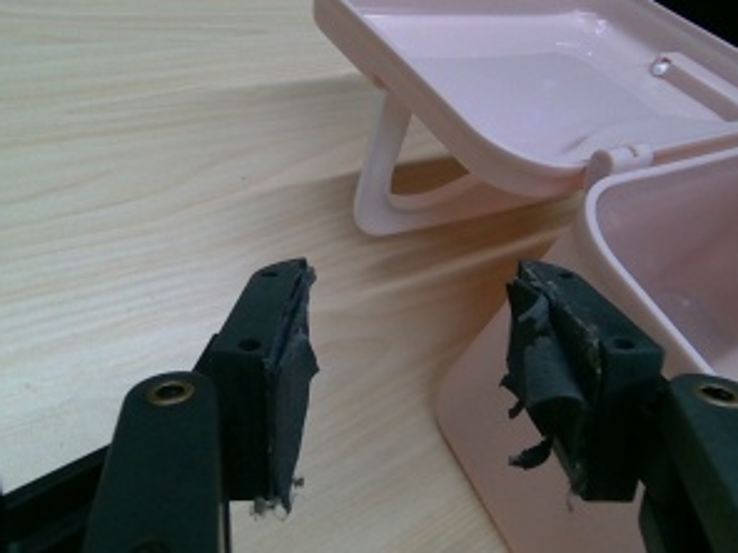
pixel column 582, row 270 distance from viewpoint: 147 millimetres
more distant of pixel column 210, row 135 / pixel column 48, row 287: pixel column 210, row 135
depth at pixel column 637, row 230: 217 millimetres
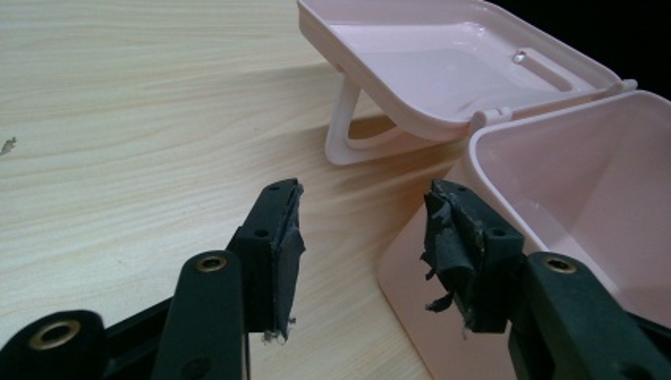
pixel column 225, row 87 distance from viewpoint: 314 millimetres
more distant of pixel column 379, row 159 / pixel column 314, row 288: pixel column 379, row 159
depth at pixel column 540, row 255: 71 millimetres
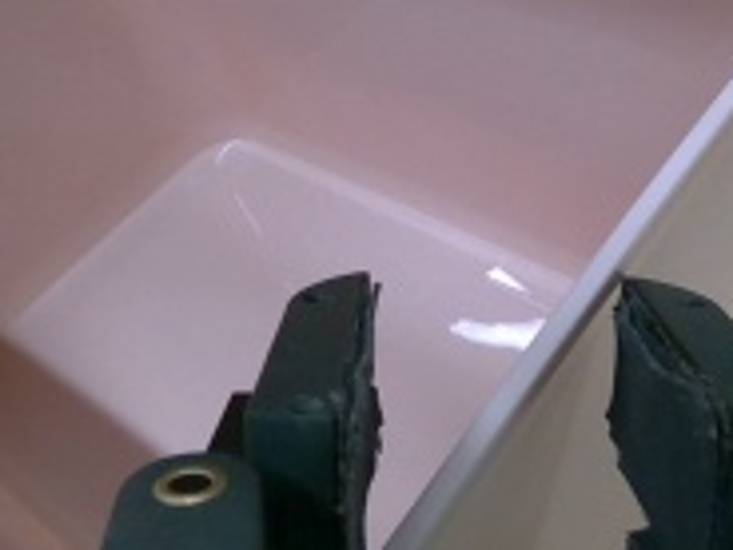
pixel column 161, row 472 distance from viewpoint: 70 millimetres
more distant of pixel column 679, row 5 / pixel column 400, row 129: pixel column 400, row 129
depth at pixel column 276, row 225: 299 millimetres
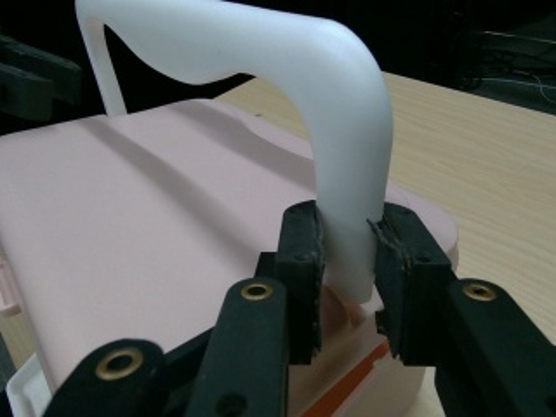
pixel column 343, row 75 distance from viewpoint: 74 millimetres
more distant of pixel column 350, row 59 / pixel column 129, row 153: pixel column 129, row 153
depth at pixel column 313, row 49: 74 millimetres
